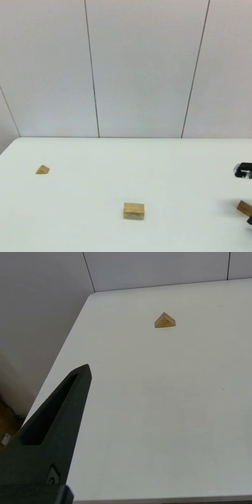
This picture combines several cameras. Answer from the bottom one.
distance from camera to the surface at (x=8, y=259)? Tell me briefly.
The depth of the surface at (x=8, y=259) is 27.8 in.

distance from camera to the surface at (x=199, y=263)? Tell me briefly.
The depth of the surface at (x=199, y=263) is 24.9 in.

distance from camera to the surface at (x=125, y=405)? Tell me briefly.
The depth of the surface at (x=125, y=405) is 15.0 in.

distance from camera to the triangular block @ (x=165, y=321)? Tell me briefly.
The depth of the triangular block @ (x=165, y=321) is 20.4 in.

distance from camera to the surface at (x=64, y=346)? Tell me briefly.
The depth of the surface at (x=64, y=346) is 21.3 in.

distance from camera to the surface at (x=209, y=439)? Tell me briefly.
The depth of the surface at (x=209, y=439) is 12.0 in.

